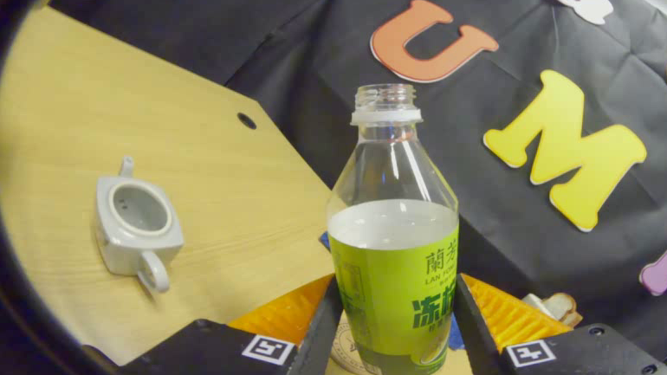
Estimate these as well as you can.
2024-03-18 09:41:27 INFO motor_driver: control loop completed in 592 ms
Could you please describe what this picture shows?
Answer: A gripper holds an open plastic bottle near a wooden table with a small white two-handled pot on it, while colorful letters decorate a dark cloth in the background.
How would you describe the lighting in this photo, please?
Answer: Bright, with a slightly washed-out look
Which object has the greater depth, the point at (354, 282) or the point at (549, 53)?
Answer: the point at (549, 53)
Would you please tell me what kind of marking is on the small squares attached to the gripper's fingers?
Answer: Black-and-white fiducial-style patterns
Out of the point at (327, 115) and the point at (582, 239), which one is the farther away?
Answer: the point at (327, 115)
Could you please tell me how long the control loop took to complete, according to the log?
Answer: The control loop took 592 ms to complete.
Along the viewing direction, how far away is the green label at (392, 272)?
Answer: 10.4 centimeters
